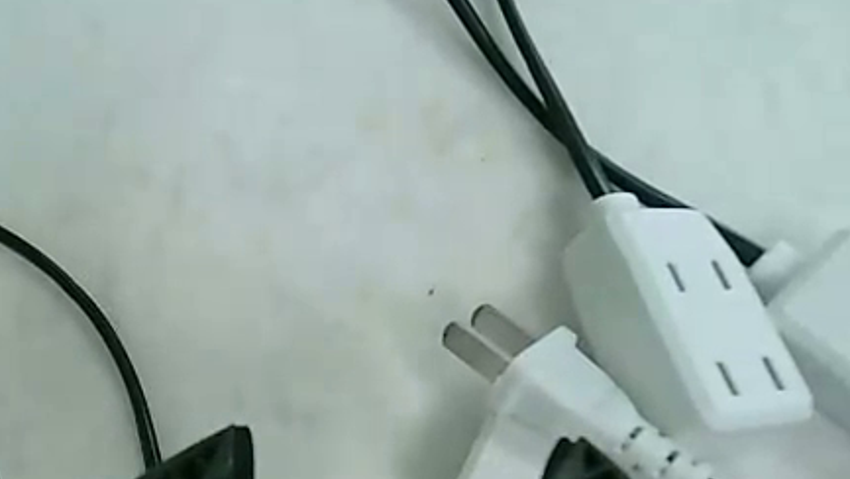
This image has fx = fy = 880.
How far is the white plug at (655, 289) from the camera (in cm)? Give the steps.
Actual span ≈ 5.4 cm
Opposite edges: (604, 196), (733, 430)
Span in the image = √((733 - 604)² + (430 - 196)²) = 267 px
Distance from the camera = focal length · actual span / span in the image = 880 · 5.4 / 267 = 17.8 cm
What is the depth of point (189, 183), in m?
0.21
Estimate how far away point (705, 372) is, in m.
0.17
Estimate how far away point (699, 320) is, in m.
0.17
